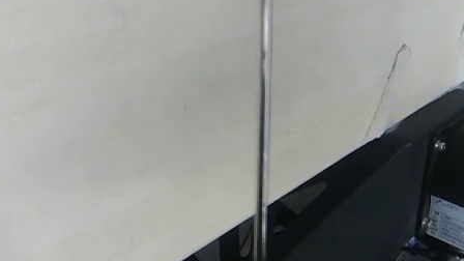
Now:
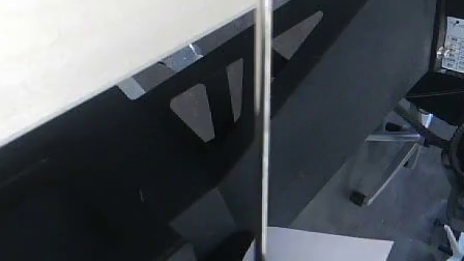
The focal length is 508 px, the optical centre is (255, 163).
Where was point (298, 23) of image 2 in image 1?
[305, 188]
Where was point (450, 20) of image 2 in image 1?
[433, 198]
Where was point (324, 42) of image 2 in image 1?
[327, 209]
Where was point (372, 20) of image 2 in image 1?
[368, 196]
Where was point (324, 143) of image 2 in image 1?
out of view
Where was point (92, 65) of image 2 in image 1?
[152, 260]
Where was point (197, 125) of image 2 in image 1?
[207, 256]
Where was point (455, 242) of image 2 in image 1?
out of view
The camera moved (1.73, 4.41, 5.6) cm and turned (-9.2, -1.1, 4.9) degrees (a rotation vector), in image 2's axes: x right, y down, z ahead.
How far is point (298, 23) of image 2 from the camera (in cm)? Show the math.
In image 1: (305, 188)
Lens distortion: small
Without the rotation = (305, 188) rotated by (9.2, 1.1, -4.9) degrees = (314, 101)
Disparity in y = 101 - 23 = 78 px
Pixels from centre = 101 - 163 = -62 px
Depth = (focal length * move down - pixels from centre * move ahead) / disparity = (508 * 4.41 - (-62) * 5.6) / 78 = (2240.28 - (-347.2)) / 78 = 2587.48 / 78 = 33.2 cm
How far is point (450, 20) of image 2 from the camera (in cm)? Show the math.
In image 1: (433, 198)
Lens distortion: small
Without the rotation = (433, 198) rotated by (9.2, 1.1, -4.9) degrees = (444, 100)
Disparity in y = 100 - 20 = 80 px
Pixels from centre = 100 - 163 = -63 px
Depth = (focal length * move down - pixels from centre * move ahead) / disparity = (508 * 4.41 - (-63) * 5.6) / 80 = (2240.28 - (-352.8)) / 80 = 2593.08 / 80 = 32.4 cm
